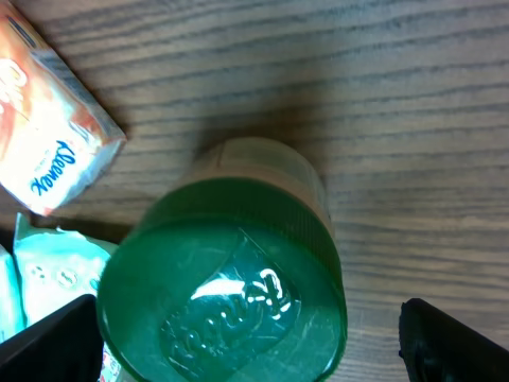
How far apart are the fingertips and the orange packet?
Answer: Approx. 12.1 centimetres.
